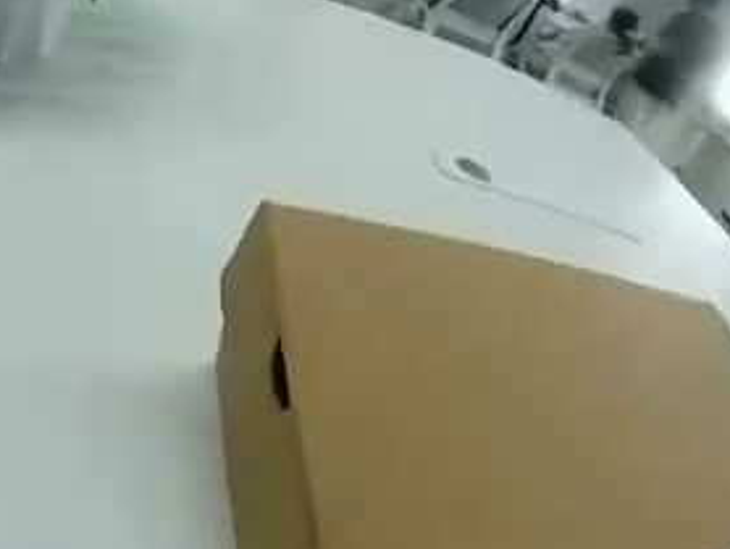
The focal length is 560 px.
Report the depth difference of point column 145, row 19 with respect to point column 248, row 122. Report lengths in mm. Number only. 117
Report the depth difference of point column 397, row 269 with respect to point column 589, row 479. Report lengths in mm. Number only. 33
Report the depth difference of point column 240, row 48 with respect to the closed brown cardboard shoe box at column 497, row 413. Report lengths in mm. Number only. 428
Report the depth difference of point column 481, row 190 with respect to point column 395, row 421. Report lengths in mm. Number only. 388
What is the Euclidean distance between point column 395, row 421 and the closed brown cardboard shoe box at column 497, row 413 in mm? Number only. 33
Taking depth into account, what's the distance between point column 397, row 269 and point column 240, row 48 in mm? Number only. 498
